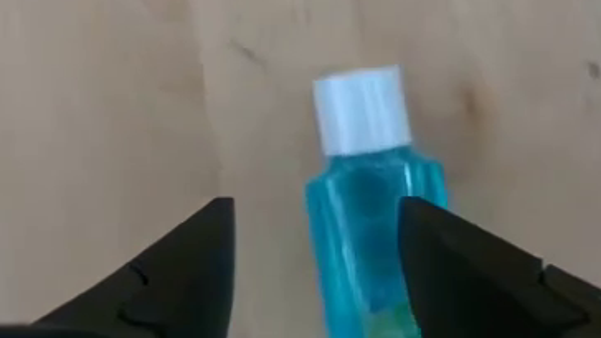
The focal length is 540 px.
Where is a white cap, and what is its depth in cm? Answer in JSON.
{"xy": [359, 101], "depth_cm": 13.3}
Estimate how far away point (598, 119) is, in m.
0.139
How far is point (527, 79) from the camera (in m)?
0.142
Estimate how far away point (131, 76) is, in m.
0.167
